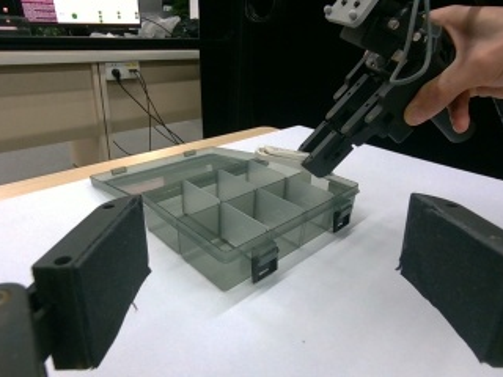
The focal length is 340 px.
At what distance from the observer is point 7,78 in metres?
1.154

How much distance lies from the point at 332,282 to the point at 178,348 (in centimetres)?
13.7

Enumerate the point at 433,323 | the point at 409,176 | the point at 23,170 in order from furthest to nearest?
1. the point at 23,170
2. the point at 409,176
3. the point at 433,323

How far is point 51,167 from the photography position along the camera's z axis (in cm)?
132.2

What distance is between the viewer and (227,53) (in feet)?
3.974

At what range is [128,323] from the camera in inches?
9.37

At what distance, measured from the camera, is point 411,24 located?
22.6cm

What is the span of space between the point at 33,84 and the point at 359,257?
1300 mm

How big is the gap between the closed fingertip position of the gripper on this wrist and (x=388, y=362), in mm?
171

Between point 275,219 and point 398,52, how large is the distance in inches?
7.10

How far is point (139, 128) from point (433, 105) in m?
1.321

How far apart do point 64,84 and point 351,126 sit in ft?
4.155

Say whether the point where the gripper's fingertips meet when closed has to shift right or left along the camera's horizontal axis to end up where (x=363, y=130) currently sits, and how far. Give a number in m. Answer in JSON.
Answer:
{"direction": "right", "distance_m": 0.076}

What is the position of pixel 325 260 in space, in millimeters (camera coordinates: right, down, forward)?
(69, 67, 318)

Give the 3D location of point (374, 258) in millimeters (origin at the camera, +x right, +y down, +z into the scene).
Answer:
(117, 66, 324)

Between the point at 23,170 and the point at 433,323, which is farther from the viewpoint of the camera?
the point at 23,170

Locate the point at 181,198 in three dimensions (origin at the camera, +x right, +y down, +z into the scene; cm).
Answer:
(-7.4, 1.1, 36.2)

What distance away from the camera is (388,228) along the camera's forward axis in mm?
375

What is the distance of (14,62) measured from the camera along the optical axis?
1108 millimetres

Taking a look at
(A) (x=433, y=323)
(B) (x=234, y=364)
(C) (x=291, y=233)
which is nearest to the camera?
(B) (x=234, y=364)

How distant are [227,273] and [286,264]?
66 mm

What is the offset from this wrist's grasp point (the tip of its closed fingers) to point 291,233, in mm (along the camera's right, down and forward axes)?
(27, 33, 193)

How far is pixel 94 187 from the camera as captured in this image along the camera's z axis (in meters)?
0.424

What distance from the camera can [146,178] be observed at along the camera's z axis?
450 millimetres

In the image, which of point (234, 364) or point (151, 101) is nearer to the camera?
point (234, 364)

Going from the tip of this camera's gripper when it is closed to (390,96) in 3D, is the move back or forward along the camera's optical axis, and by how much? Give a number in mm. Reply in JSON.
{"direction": "forward", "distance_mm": 128}

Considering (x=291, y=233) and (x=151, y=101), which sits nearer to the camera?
(x=291, y=233)
